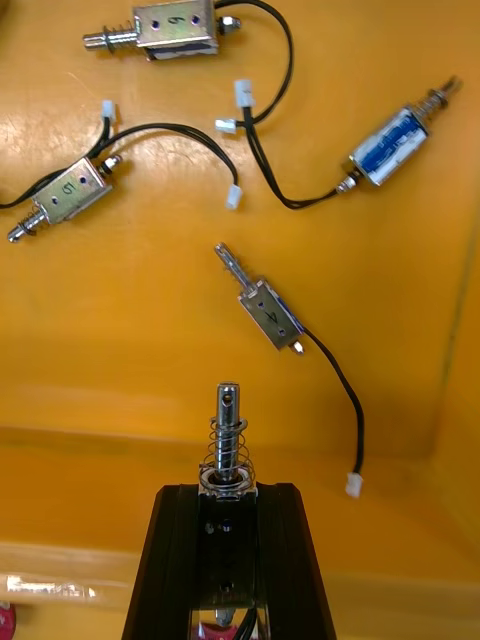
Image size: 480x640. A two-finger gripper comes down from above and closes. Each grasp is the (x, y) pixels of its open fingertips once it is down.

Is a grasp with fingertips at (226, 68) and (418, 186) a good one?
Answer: Yes

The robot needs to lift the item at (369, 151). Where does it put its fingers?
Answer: [[347, 107], [352, 223]]

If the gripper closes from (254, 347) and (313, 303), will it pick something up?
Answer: Yes

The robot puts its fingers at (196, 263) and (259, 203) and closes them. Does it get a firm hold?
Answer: No

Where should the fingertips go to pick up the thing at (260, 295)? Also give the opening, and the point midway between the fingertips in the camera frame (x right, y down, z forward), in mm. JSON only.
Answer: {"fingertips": [[223, 315], [289, 265]], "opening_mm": 37, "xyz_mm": [11, -9, 177]}

